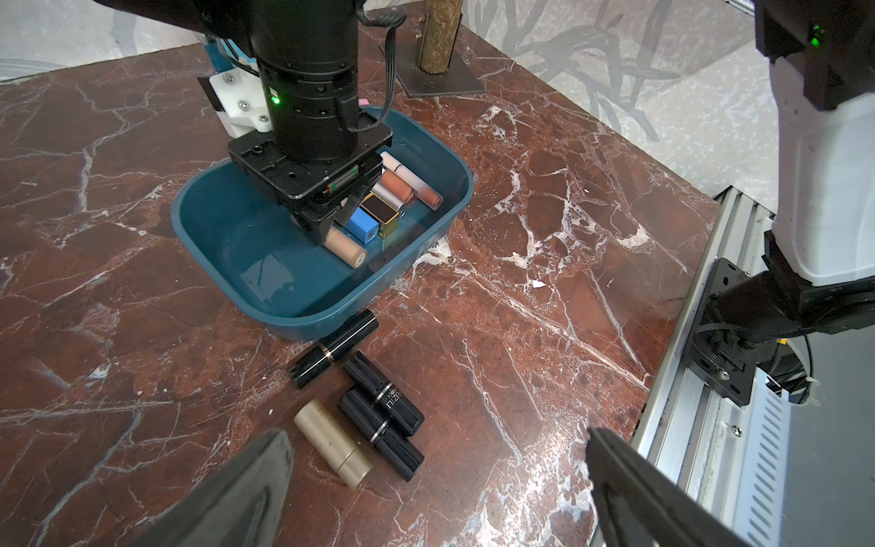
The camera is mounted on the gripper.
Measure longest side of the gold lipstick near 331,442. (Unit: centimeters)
6.4cm
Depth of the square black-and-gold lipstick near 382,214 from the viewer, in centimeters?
32.4cm
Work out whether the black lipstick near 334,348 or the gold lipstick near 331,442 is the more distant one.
the black lipstick
